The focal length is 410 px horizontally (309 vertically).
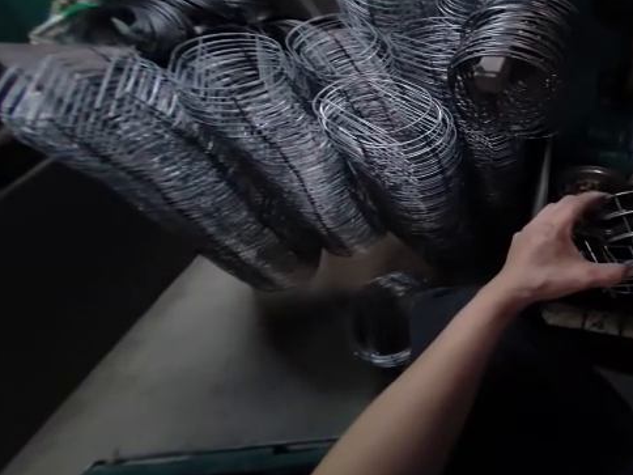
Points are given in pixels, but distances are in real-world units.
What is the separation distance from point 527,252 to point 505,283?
0.120ft

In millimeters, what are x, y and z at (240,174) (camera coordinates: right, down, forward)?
(-134, -157, 948)

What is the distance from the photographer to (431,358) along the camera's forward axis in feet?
1.178

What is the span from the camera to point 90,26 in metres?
1.470

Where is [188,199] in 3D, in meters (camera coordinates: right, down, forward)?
(-0.200, -0.097, 0.949)

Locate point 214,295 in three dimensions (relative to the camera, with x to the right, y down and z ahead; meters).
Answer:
(-0.208, 0.170, 1.370)

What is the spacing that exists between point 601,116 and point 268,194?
2.296 feet

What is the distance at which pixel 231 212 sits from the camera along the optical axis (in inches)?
40.41

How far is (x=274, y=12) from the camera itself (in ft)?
4.906

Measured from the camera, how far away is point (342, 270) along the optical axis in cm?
125.2

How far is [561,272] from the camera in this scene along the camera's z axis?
32.1cm

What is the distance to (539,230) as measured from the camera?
34.1cm

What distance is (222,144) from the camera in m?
0.856

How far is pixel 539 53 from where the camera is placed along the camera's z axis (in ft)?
1.159
